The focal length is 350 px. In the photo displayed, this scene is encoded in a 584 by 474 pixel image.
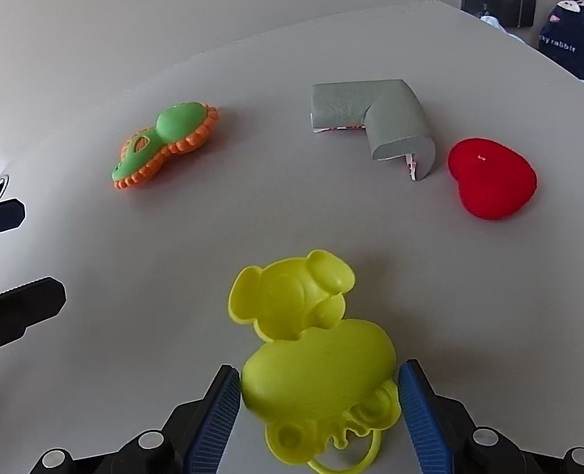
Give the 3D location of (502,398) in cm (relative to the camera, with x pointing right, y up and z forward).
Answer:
(8.4, -6.2, 11.0)

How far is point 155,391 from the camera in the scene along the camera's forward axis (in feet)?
0.450

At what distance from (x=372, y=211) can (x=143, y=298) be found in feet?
0.406

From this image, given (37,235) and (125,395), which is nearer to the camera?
(125,395)

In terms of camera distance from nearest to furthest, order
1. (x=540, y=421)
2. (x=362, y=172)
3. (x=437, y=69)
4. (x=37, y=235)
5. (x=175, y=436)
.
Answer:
(x=175, y=436) < (x=540, y=421) < (x=362, y=172) < (x=37, y=235) < (x=437, y=69)

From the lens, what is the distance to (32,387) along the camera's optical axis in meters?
0.147

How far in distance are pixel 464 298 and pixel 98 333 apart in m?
0.180

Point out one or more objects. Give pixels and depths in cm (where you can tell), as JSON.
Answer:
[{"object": "grey table", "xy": [576, 300], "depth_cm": 12.4}, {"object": "wall socket", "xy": [499, 1]}, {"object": "grey L-shaped foam corner guard", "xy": [371, 120], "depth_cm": 17.0}, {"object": "yellow plastic bear-shaped toy", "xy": [314, 357], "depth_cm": 10.5}, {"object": "red heart", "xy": [493, 177], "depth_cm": 14.5}]

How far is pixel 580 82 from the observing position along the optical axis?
0.229 metres

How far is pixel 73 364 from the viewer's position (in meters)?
0.151

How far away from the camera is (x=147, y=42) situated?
0.980ft

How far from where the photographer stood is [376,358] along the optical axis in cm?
10.6

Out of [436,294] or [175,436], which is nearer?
[175,436]

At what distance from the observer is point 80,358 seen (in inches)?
6.00

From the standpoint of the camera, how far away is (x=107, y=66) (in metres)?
0.296

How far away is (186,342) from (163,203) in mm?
91

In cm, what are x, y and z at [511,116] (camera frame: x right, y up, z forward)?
(15.2, 9.1, 20.3)

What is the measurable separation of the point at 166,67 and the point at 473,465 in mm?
398
